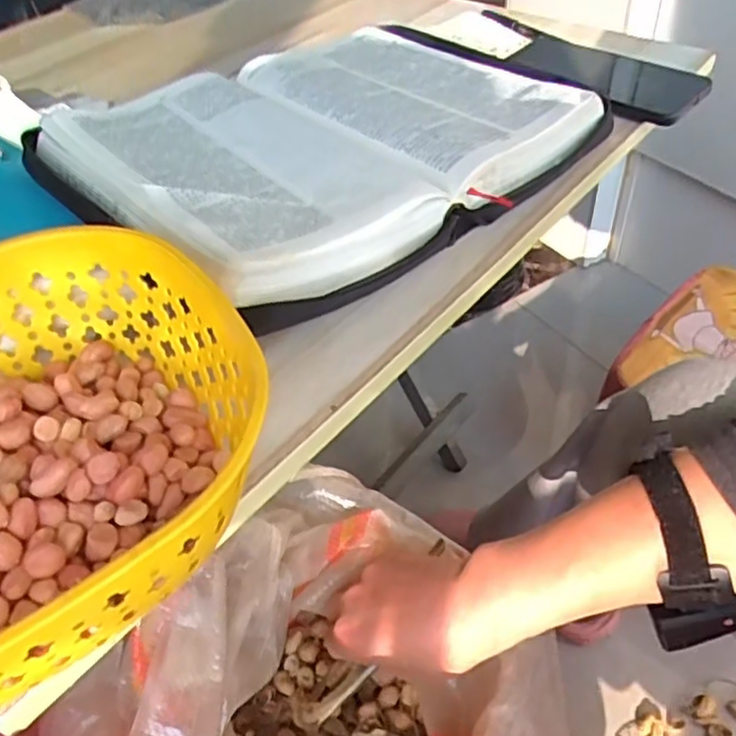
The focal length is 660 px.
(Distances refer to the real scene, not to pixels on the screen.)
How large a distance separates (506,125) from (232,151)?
183mm

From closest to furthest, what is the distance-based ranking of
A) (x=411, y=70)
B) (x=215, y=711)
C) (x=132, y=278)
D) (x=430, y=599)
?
(x=132, y=278) < (x=215, y=711) < (x=430, y=599) < (x=411, y=70)

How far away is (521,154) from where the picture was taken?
420mm

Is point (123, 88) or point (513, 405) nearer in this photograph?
point (123, 88)

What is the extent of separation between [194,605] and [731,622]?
0.302 meters

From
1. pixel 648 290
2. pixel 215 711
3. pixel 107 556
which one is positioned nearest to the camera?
pixel 107 556

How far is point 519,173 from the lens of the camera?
16.95 inches

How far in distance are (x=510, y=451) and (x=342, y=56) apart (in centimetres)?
94.5

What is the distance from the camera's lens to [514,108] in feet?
1.495

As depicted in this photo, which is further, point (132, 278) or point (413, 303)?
point (413, 303)

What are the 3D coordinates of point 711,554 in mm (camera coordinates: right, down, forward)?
(178, 97, 341)

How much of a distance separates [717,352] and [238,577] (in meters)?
0.574

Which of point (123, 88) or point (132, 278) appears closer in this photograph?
point (132, 278)

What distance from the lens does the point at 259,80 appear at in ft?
1.678

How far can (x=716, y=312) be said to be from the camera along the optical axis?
743 mm

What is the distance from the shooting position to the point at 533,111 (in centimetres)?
44.9

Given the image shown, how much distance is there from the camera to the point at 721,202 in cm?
93.7

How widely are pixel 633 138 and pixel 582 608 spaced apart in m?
0.343

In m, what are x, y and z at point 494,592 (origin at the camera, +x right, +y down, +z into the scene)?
(0.069, 0.123, 0.358)

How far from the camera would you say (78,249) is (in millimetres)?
301

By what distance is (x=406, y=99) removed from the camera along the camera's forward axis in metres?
0.477

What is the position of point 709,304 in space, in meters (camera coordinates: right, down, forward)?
(0.391, -0.073, 0.751)

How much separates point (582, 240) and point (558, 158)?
746 mm
